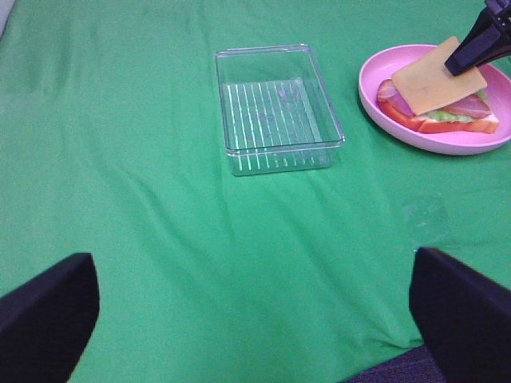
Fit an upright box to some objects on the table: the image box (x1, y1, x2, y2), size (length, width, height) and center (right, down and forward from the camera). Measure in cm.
- clear plastic basket: [215, 44, 344, 176]; [19.2, 13.2, 4.8]; [2.2, -10.8, 50.0] cm

